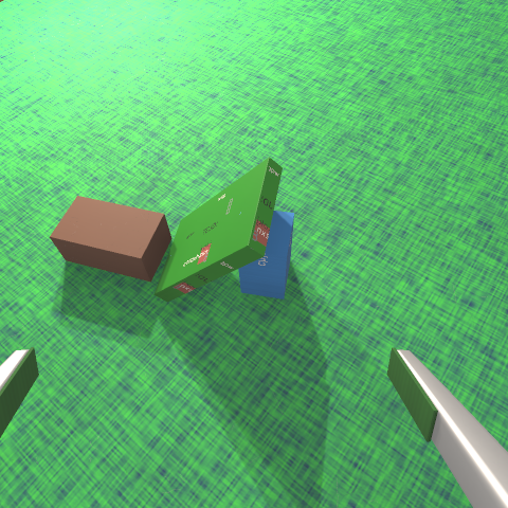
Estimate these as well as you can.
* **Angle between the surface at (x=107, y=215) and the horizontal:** 0°
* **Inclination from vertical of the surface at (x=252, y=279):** 0°
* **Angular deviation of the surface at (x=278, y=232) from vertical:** 90°
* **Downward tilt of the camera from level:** 55°
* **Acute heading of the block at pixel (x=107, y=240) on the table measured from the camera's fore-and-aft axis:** 72°
